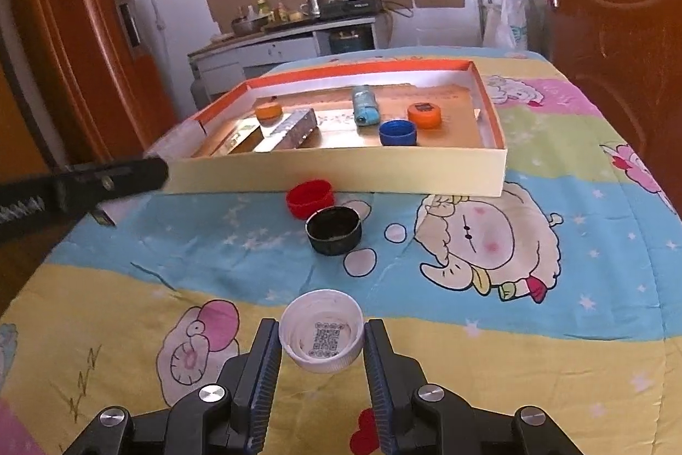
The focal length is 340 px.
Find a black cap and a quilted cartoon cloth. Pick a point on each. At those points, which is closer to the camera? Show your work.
Black cap: pixel (334, 229), depth ~ 18.8 cm
Quilted cartoon cloth: pixel (578, 332), depth ~ 11.5 cm
Compare the depths: 11.5 < 18.8
Closer to the camera: quilted cartoon cloth
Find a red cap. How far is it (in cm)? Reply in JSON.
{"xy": [310, 198], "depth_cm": 22.2}
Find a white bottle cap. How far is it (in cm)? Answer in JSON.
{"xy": [321, 339], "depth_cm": 12.1}
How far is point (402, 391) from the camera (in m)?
0.08
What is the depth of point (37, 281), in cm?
23.0
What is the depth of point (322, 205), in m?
0.21
